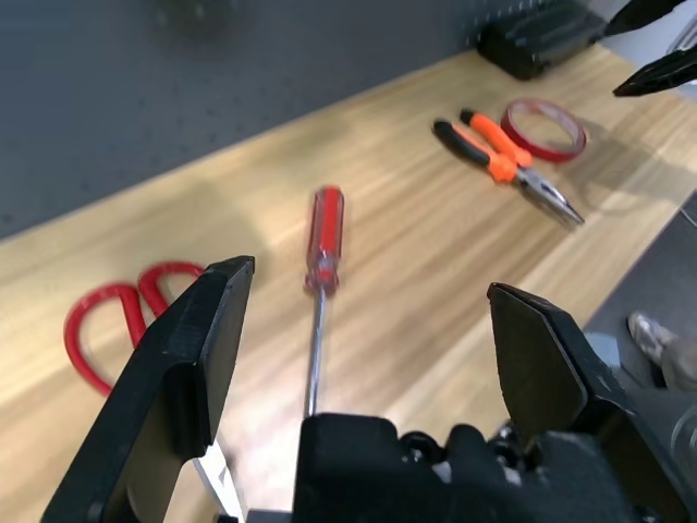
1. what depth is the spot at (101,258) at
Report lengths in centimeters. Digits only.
29.2
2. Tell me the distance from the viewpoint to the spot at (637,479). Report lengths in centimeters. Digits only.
7.1
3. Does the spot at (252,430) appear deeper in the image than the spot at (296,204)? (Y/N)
N.
